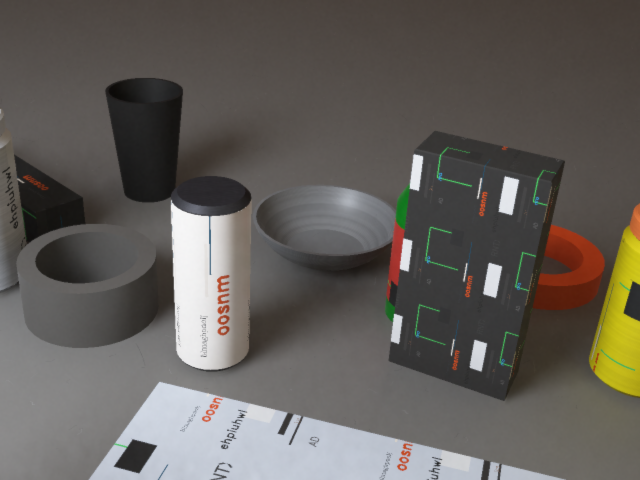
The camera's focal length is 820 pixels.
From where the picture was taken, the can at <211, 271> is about 54.4 cm away.
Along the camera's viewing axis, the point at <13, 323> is 62.8 cm out.
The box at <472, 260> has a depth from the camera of 54.3 cm.
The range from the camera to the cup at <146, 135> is 76.7 cm.
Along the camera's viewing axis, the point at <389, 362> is 61.2 cm out.
